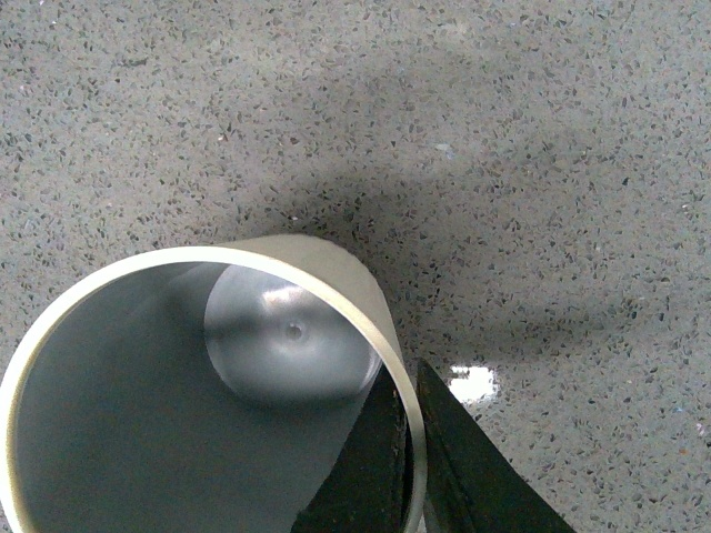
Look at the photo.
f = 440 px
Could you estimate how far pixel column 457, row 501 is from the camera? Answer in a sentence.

The distance from the camera to pixel column 457, row 501 comes out to 2.5 inches.

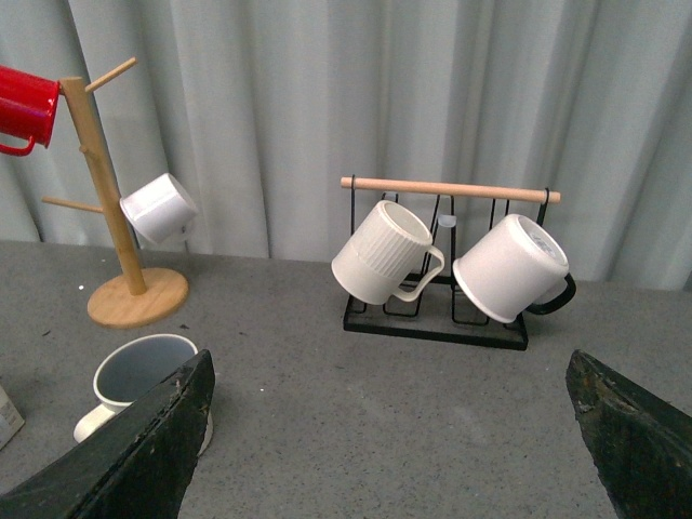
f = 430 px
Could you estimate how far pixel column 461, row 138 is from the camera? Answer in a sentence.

The distance from the camera to pixel column 461, row 138 comes out to 23.2 inches.

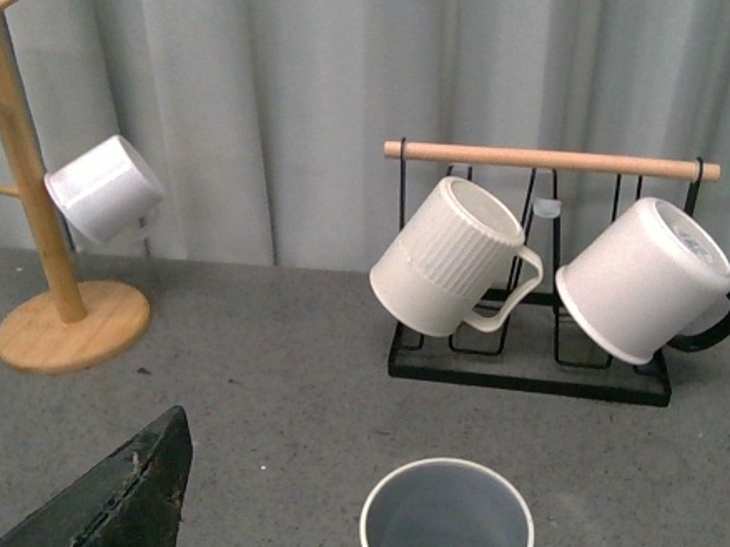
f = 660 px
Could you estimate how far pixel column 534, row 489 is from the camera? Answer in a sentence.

The distance from the camera to pixel column 534, row 489 comes out to 17.4 inches.

